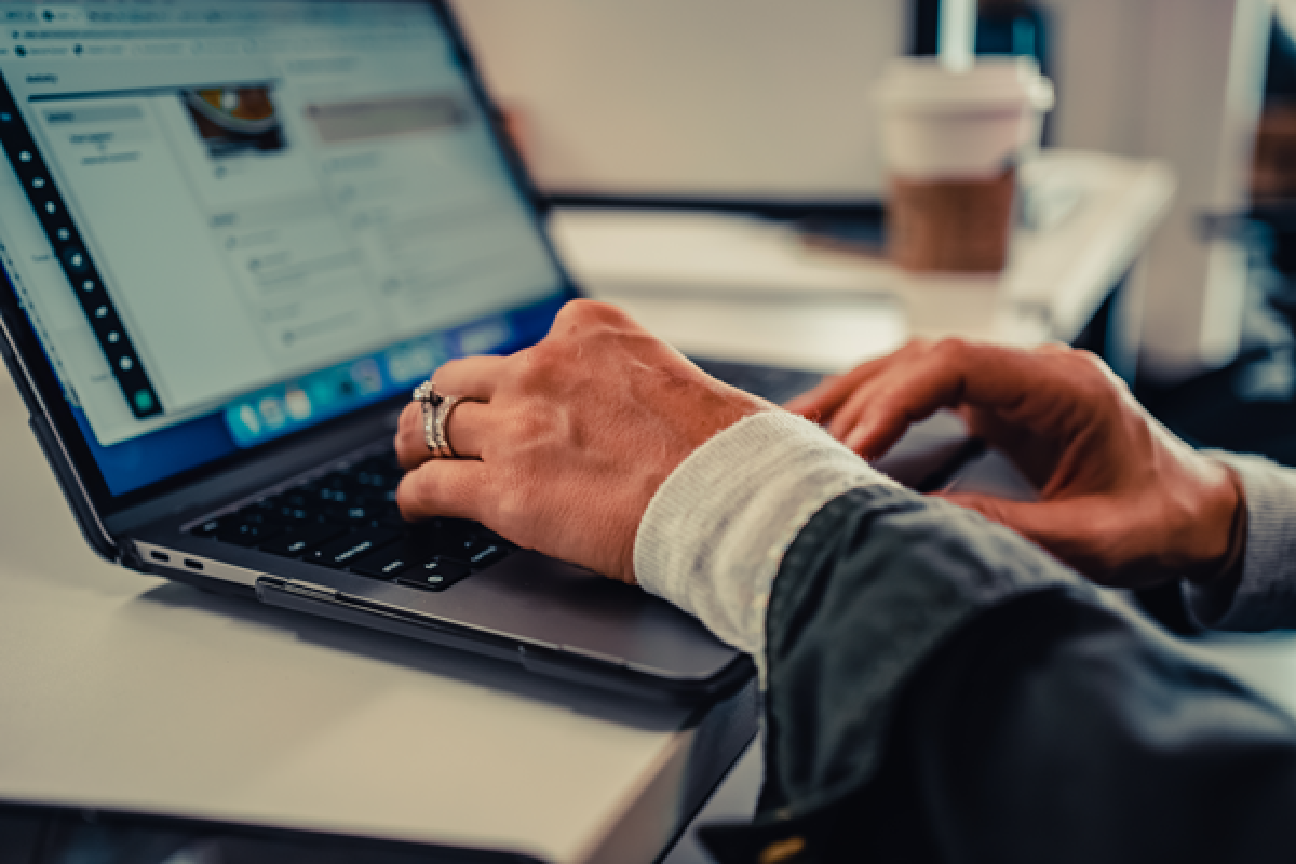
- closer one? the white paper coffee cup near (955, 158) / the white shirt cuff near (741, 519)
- the white shirt cuff
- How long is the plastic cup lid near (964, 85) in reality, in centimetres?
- around 9.3 centimetres
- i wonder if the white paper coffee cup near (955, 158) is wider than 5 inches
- no
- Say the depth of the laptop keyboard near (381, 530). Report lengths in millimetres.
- around 454 millimetres
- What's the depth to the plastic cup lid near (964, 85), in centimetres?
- around 67.1 centimetres
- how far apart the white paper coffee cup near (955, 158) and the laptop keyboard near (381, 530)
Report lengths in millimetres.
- around 396 millimetres
